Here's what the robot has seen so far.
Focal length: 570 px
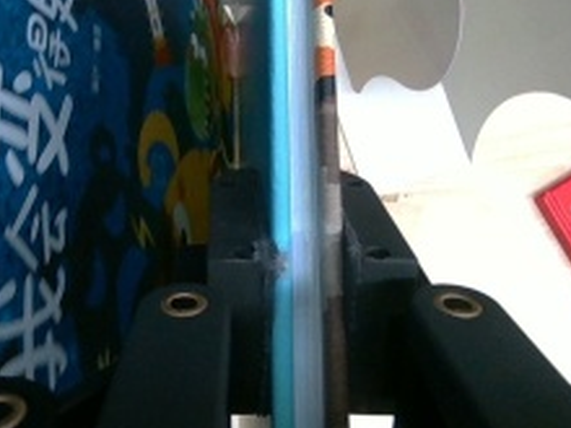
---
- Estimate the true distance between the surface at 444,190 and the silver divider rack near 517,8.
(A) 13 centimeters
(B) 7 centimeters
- A
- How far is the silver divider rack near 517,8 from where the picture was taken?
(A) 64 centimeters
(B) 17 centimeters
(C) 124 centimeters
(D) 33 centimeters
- D
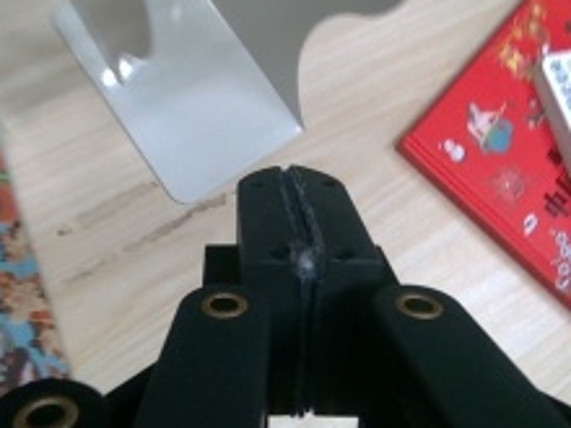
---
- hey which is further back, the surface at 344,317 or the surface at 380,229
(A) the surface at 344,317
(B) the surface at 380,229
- B
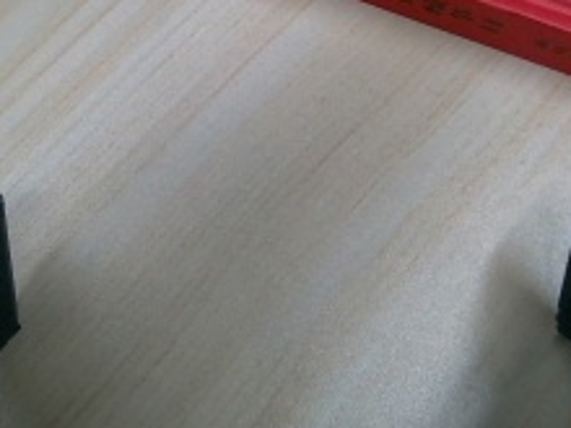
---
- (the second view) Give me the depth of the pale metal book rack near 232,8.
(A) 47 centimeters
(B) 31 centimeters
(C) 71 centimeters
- B
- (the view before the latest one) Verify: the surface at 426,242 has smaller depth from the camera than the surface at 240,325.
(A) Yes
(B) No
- B
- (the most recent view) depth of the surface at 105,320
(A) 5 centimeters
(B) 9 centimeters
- B
